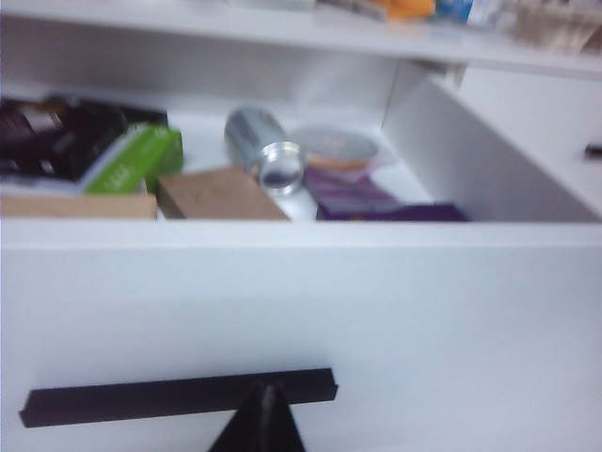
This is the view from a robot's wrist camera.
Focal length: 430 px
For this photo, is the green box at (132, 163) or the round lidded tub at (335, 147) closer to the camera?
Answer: Going with the green box.
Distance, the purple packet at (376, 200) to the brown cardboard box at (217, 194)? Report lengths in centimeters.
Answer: About 16.1 cm.
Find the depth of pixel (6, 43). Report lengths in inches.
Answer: I'd estimate 19.6 in.
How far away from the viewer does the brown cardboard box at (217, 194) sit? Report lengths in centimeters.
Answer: Roughly 38.7 cm.
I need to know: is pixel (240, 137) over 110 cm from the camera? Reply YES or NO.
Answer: NO.
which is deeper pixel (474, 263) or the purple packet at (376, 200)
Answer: The purple packet at (376, 200) lies farther out.
